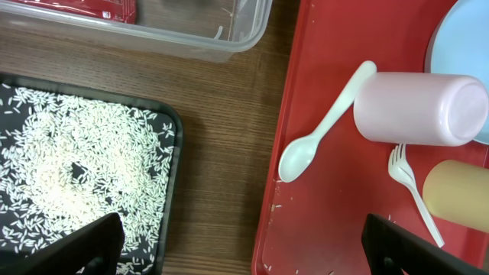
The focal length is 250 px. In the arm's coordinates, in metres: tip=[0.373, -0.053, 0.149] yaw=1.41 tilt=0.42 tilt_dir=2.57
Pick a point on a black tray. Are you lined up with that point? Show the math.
Black tray: pixel (14, 80)
Spot straight below the gripper: (216, 160)
Gap right in the image ≈ -0.173 m
Gap up in the image ≈ 0.073 m
Image right, in the arm's axes = (cos(yaw), sin(yaw)) = (cos(1.41), sin(1.41)) = (0.160, 0.987)
Image up, in the arm's axes = (-sin(yaw), cos(yaw)) = (-0.987, 0.160)
Move = gap right · image right + gap up · image up = -0.173 · (0.160, 0.987) + 0.073 · (-0.987, 0.160) = (-0.100, -0.159) m
New position = tip + move = (0.373, -0.053) + (-0.100, -0.159) = (0.273, -0.212) m
Distance to move = √((-0.100)² + (-0.159)²) = 0.188 m
Lined up (within 0.02 m)? 0.188 ≥ 0.02, so no
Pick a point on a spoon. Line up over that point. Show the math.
Spoon: pixel (299, 152)
Spot straight below the gripper: (216, 160)
Gap right in the image ≈ 0.087 m
Gap up in the image ≈ 0.008 m
Image right, in the arm's axes = (cos(yaw), sin(yaw)) = (cos(1.41), sin(1.41)) = (0.160, 0.987)
Image up, in the arm's axes = (-sin(yaw), cos(yaw)) = (-0.987, 0.160)
Move = gap right · image right + gap up · image up = 0.087 · (0.160, 0.987) + 0.008 · (-0.987, 0.160) = (0.006, 0.087) m
New position = tip + move = (0.373, -0.053) + (0.006, 0.087) = (0.379, 0.034) m
Distance to move = √(0.006² + 0.087²) = 0.087 m
Lined up to begin with (within 0.02 m)? 0.087 ≥ 0.02, so no
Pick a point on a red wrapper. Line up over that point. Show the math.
Red wrapper: pixel (123, 12)
Spot straight below the gripper: (216, 160)
Gap right in the image ≈ -0.084 m
Gap up in the image ≈ 0.138 m
Image right, in the arm's axes = (cos(yaw), sin(yaw)) = (cos(1.41), sin(1.41)) = (0.160, 0.987)
Image up, in the arm's axes = (-sin(yaw), cos(yaw)) = (-0.987, 0.160)
Move = gap right · image right + gap up · image up = -0.084 · (0.160, 0.987) + 0.138 · (-0.987, 0.160) = (-0.150, -0.061) m
New position = tip + move = (0.373, -0.053) + (-0.150, -0.061) = (0.223, -0.114) m
Distance to move = √((-0.150)² + (-0.061)²) = 0.162 m
Lined up to begin with (within 0.02 m)? 0.162 ≥ 0.02, so no
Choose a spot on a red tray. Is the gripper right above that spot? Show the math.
Red tray: pixel (352, 31)
Spot straight below the gripper: (216, 160)
Gap right in the image ≈ 0.146 m
Gap up in the image ≈ 0.137 m
Image right, in the arm's axes = (cos(yaw), sin(yaw)) = (cos(1.41), sin(1.41)) = (0.160, 0.987)
Image up, in the arm's axes = (-sin(yaw), cos(yaw)) = (-0.987, 0.160)
Move = gap right · image right + gap up · image up = 0.146 · (0.160, 0.987) + 0.137 · (-0.987, 0.160) = (-0.112, 0.166) m
New position = tip + move = (0.373, -0.053) + (-0.112, 0.166) = (0.261, 0.113) m
Distance to move = √((-0.112)² + 0.166²) = 0.200 m
Lined up (within 0.02 m)? 0.200 ≥ 0.02, so no
